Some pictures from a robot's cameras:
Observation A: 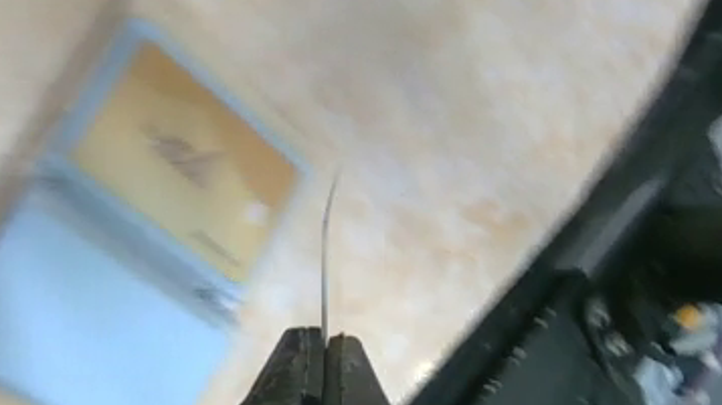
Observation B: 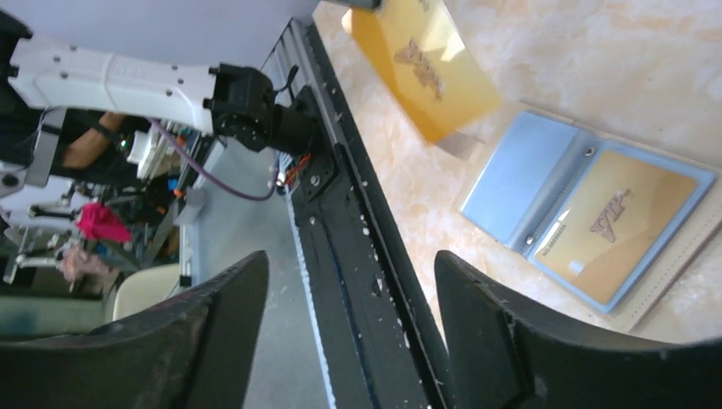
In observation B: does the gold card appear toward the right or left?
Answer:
Right
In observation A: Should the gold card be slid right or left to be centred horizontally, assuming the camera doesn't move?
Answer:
Right
